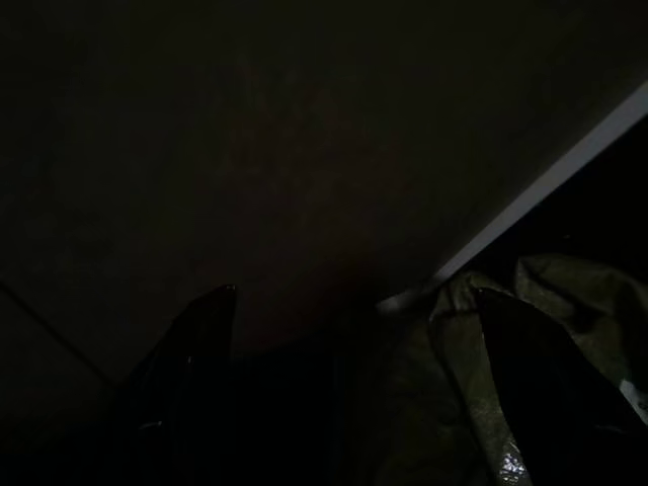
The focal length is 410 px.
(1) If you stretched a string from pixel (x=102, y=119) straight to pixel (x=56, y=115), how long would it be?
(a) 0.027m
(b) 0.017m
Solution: b
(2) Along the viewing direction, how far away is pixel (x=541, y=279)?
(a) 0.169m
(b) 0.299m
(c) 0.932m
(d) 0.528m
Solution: d
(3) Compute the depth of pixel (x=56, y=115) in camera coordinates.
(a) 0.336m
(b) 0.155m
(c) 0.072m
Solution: b
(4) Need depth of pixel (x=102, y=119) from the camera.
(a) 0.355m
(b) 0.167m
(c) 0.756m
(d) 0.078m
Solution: b
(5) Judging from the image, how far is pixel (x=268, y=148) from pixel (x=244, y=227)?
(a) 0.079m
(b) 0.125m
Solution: a
